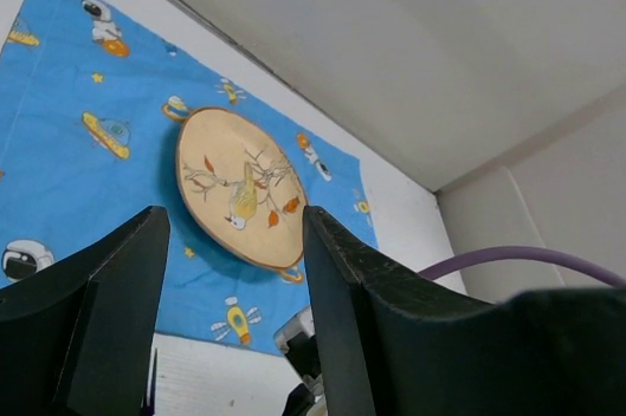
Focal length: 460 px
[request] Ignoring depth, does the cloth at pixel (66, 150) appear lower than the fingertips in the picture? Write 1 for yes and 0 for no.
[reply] 0
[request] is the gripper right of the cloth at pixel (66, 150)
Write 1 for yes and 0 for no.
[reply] 1
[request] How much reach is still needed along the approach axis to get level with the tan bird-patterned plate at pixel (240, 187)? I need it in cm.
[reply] About 22.8 cm
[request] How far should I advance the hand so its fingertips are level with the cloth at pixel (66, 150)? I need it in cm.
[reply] About 17.5 cm
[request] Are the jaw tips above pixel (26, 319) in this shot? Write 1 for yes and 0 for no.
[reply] 1
